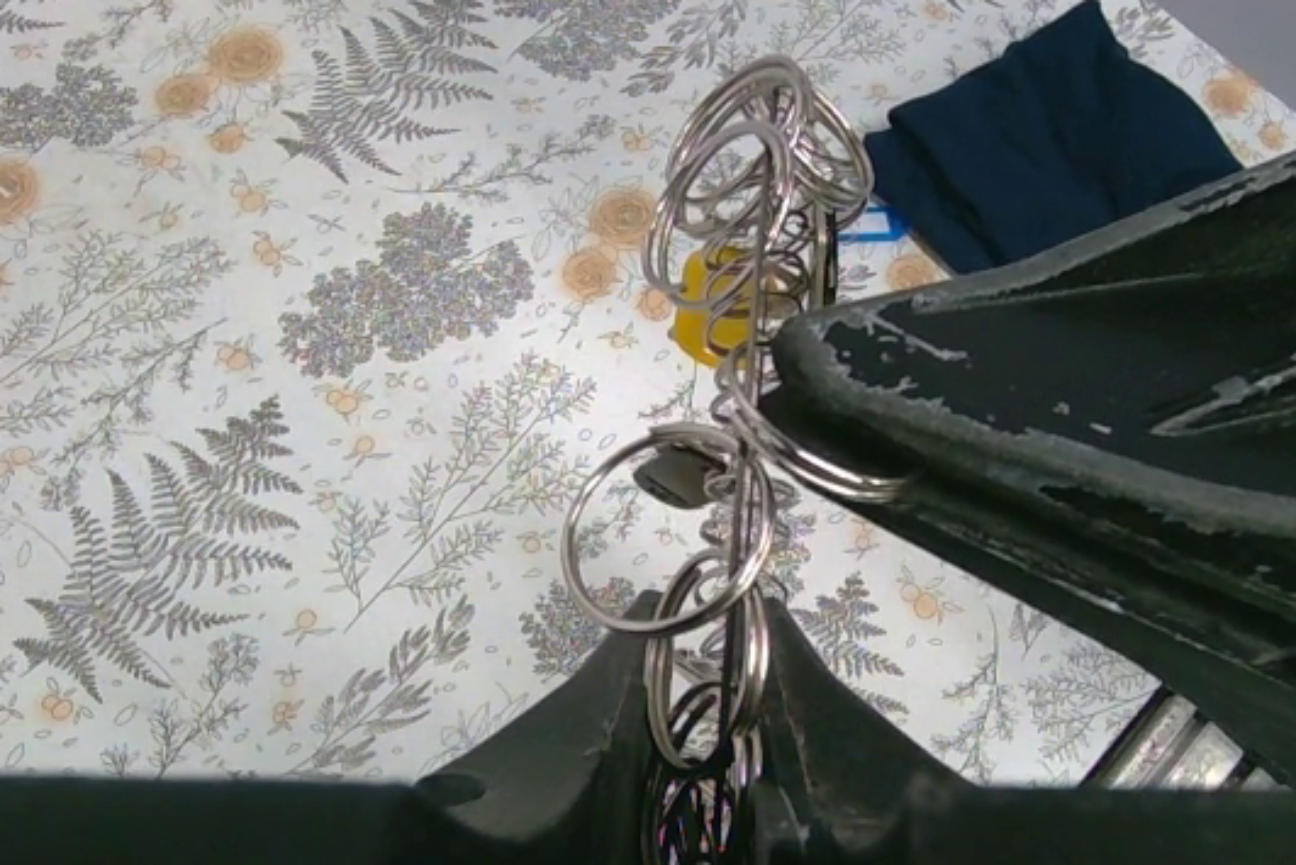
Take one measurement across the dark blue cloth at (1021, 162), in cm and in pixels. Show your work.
Physical size ≈ 16.7 cm
Endpoints: (911, 225), (1168, 81)
Apparent size = √((1168 - 911)² + (225 - 81)²) = 295 px
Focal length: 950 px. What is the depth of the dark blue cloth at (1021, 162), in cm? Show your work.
Distance = focal length · physical size / apparent size = 950 · 16.7 / 295 = 53.8 cm
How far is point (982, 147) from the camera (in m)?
0.528
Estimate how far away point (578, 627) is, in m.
0.441
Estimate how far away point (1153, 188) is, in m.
0.514
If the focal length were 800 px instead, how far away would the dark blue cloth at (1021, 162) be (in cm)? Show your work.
Distance = focal length · physical size / apparent size = 800 · 16.7 / 295 = 45.3 cm
